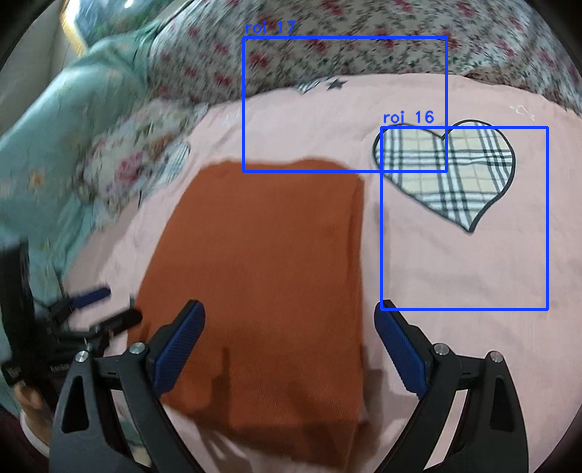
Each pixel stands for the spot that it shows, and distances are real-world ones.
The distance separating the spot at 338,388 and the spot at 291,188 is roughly 18.5 centimetres.
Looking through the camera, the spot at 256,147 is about 36.2 centimetres away.
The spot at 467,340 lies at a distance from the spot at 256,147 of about 38.9 centimetres.
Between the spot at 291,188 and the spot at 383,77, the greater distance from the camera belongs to the spot at 383,77.
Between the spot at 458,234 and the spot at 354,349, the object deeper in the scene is the spot at 458,234.
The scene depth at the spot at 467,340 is 10.8 centimetres.
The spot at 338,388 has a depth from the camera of 11.1 centimetres.
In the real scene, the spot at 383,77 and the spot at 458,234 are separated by 35.6 centimetres, point to point.
